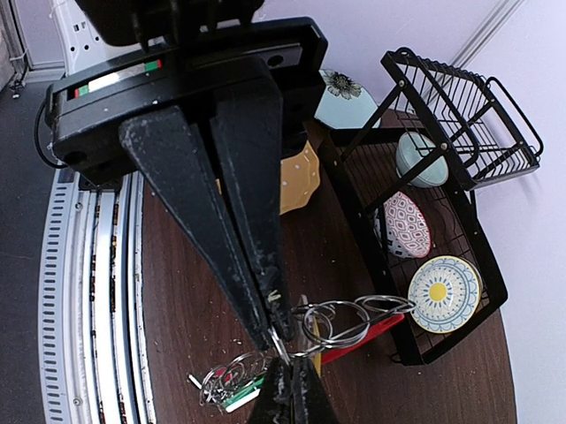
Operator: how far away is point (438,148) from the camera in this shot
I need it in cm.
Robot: Close to 29.8 cm.
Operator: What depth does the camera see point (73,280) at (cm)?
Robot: About 32.7 cm.
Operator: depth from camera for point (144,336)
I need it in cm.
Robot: The depth is 33.3 cm.
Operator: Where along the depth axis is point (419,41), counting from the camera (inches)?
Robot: 23.2 in, roughly.
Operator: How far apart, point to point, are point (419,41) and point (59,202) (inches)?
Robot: I'd say 31.2 in.
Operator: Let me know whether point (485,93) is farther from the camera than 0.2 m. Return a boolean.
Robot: true
